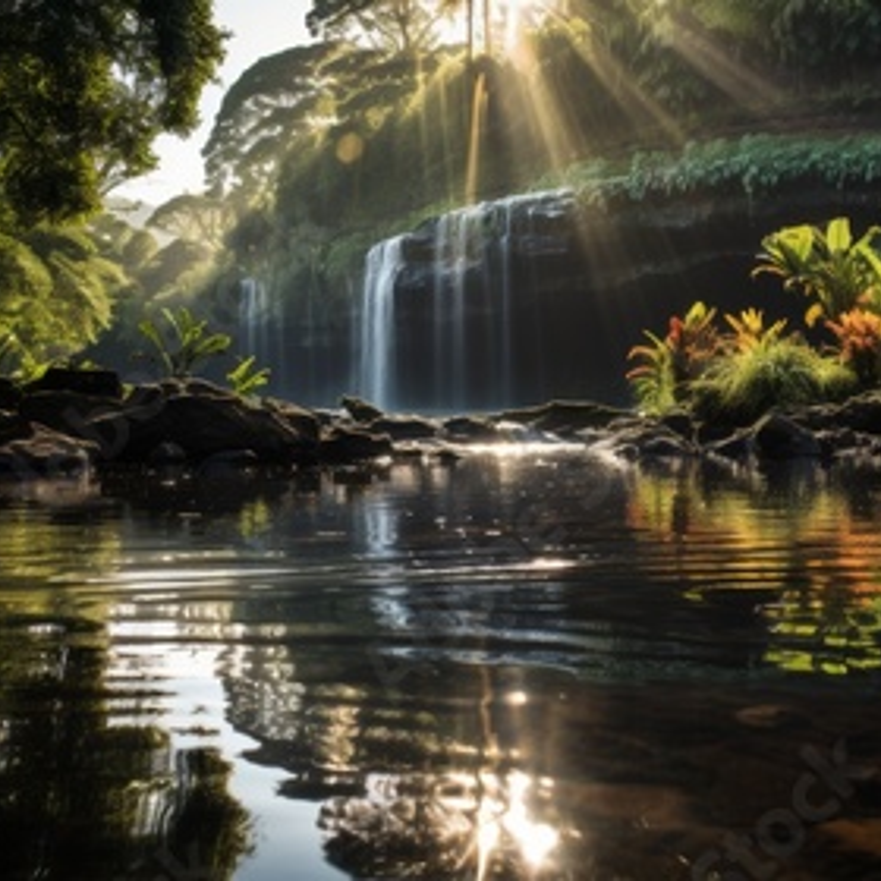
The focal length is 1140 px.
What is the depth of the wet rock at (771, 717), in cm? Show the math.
Opposite edges: (733, 716), (809, 717)
True span: about 15.7 cm
Span in pixels = sqrt((809 - 733)^2 + (717 - 716)^2) = 76 px
Distance = focal length * true span / span in pixels = 1140 * 15.7 / 76 = 235.5 cm
